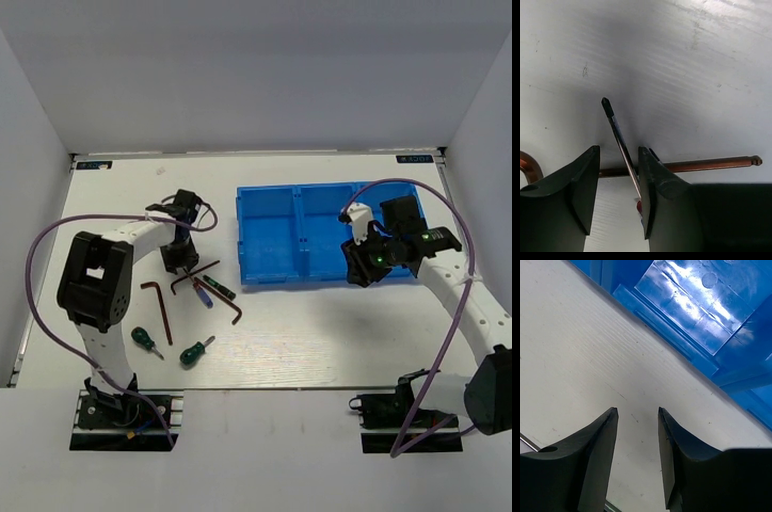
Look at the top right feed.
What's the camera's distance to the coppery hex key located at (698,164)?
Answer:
5.9 inches.
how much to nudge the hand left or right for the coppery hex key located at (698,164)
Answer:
2.3 inches to the right.
